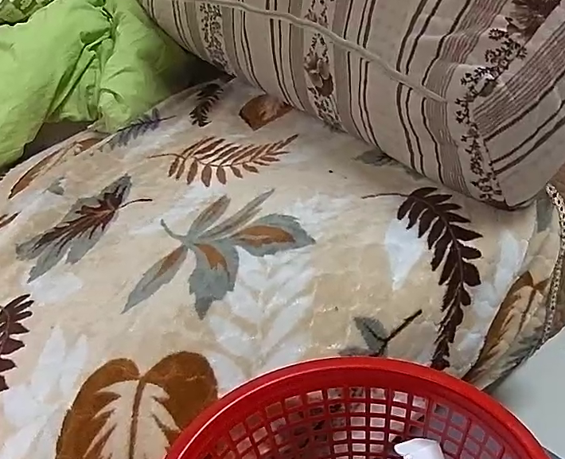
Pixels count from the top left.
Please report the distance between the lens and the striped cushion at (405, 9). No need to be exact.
About 15 inches.
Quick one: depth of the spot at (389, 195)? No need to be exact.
About 17 inches.
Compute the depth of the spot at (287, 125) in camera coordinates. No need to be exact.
About 26 inches.
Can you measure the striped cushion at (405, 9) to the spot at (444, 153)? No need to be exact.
About 5 inches.
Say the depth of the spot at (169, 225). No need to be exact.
About 18 inches.
